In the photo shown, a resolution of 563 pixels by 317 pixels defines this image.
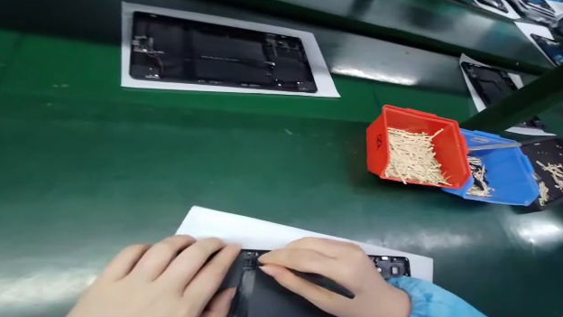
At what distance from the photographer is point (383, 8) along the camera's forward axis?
2.641 feet

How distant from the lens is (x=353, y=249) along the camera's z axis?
0.766 feet

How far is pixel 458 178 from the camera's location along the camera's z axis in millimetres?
330

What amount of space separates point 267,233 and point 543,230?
44.2 centimetres

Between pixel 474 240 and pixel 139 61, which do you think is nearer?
pixel 474 240

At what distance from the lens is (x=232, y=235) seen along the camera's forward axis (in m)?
0.286

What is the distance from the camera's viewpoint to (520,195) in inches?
13.53

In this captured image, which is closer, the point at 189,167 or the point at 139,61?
the point at 189,167

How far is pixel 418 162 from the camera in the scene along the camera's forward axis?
1.175 ft

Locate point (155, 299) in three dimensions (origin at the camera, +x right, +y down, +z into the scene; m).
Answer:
(-0.082, 0.125, 0.206)

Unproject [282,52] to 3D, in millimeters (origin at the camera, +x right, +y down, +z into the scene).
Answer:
(5, -225, 472)

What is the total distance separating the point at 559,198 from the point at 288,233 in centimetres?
48.6

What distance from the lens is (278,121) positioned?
38.2 centimetres

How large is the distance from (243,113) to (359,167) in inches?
6.99

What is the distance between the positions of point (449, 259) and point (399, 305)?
141mm

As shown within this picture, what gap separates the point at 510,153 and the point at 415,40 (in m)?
0.403

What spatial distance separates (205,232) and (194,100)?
8.21 inches

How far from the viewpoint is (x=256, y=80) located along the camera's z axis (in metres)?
0.420

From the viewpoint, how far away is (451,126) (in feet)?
1.205

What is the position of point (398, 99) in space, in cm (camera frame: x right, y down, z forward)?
(20.7, -13.9, 47.7)
